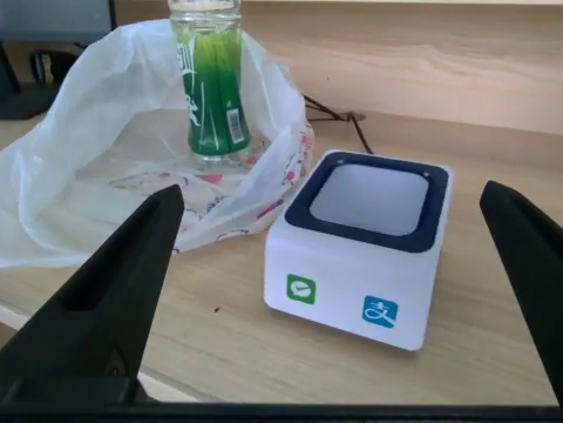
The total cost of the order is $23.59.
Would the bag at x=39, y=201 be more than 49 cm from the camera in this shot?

no

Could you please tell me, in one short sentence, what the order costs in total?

The order costs $23.59 in total.

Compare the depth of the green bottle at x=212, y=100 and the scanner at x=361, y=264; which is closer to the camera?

scanner

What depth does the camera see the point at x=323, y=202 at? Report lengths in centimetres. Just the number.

24.7

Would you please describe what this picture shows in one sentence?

A black gripper is reaching towards a white box-shaped scanner on a light wooden surface, with a green bottle and a white plastic bag beside it.

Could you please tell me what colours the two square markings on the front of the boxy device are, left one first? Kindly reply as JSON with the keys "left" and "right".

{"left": "green", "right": "blue"}

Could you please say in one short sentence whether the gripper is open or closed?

The gripper is open.

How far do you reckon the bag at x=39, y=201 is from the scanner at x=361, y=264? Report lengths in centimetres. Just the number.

26.6

